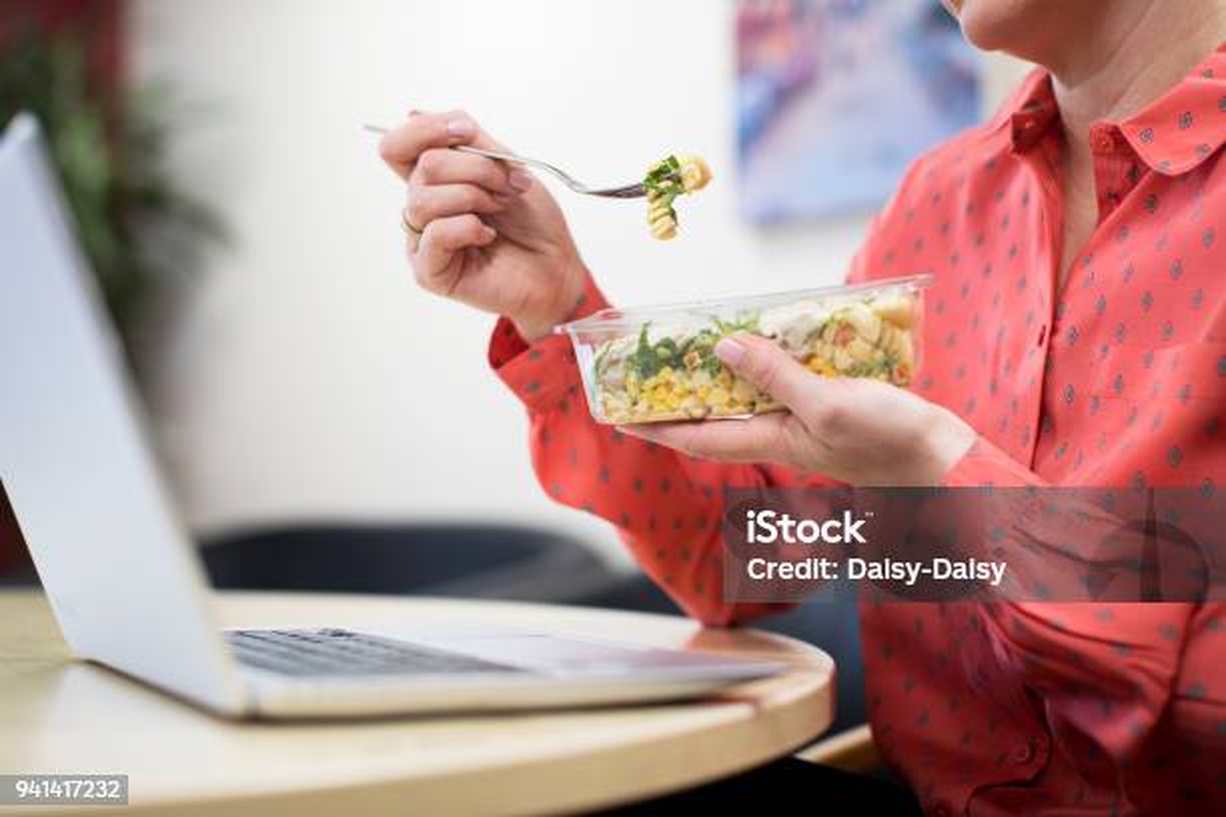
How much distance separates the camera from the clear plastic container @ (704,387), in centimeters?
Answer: 88.7 centimeters.
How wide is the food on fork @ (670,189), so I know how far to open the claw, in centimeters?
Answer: 2.7 centimeters.
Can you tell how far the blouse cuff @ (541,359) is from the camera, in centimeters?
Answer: 102.0 centimeters.
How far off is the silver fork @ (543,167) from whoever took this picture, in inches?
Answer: 38.4 inches.
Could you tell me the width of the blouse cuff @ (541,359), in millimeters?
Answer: 59 millimeters.
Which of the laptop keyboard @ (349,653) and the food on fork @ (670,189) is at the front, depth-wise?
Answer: The laptop keyboard.
